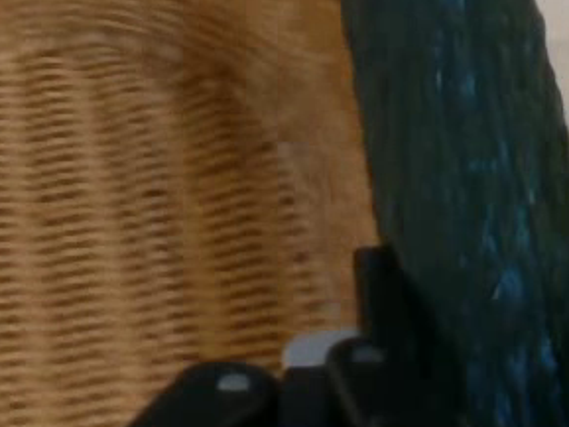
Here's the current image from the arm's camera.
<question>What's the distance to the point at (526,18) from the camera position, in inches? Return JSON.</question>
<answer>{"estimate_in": 6.5}</answer>
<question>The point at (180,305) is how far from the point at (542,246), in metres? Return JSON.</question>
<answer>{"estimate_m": 0.269}</answer>
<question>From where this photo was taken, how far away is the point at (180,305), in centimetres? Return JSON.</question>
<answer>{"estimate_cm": 41.8}</answer>
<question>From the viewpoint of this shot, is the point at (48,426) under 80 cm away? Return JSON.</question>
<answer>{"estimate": true}</answer>
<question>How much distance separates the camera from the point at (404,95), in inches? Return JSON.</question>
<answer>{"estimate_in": 6.5}</answer>
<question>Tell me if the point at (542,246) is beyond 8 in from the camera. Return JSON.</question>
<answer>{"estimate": false}</answer>
